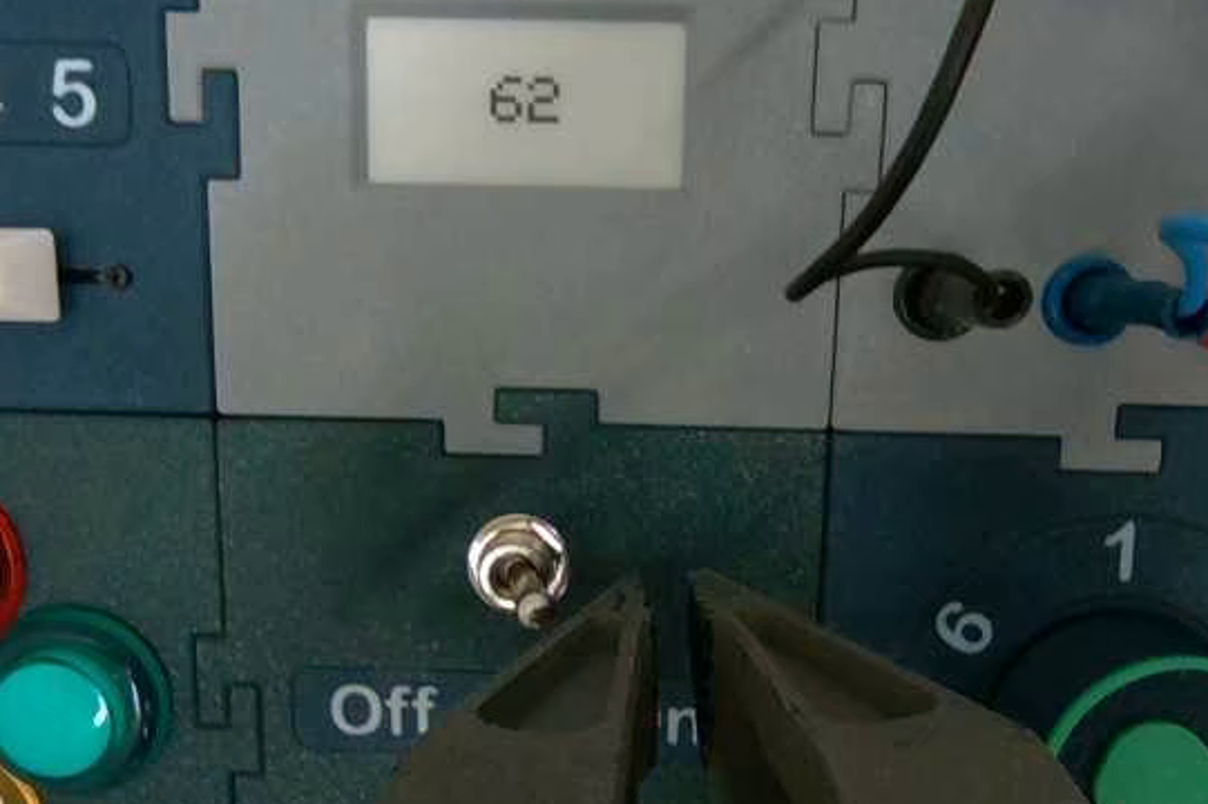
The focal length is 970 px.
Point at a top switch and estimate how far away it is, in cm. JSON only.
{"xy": [512, 570], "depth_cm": 15.9}
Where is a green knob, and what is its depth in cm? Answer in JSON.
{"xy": [1202, 789], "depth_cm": 14.1}
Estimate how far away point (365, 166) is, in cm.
15.0
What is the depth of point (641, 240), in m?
0.151
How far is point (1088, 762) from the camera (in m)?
0.142
